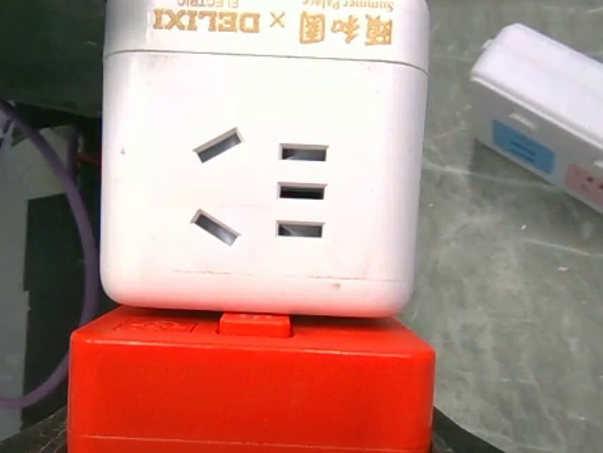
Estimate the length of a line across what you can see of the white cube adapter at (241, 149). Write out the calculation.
Real size: about 5.4 cm
Opposite edges: (102, 148), (420, 152)
Size in pixels = sqrt((420 - 102)^2 + (152 - 148)^2) = 318 px
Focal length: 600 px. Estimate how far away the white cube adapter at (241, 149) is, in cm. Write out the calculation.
Distance from the camera = focal length * real size / size in pixels = 600 * 5.4 / 318 = 10.2 cm
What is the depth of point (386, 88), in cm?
9.9
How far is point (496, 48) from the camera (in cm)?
25.6
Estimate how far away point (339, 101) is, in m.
0.099
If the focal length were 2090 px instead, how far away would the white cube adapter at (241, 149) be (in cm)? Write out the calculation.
Distance from the camera = focal length * real size / size in pixels = 2090 * 5.4 / 318 = 35.5 cm
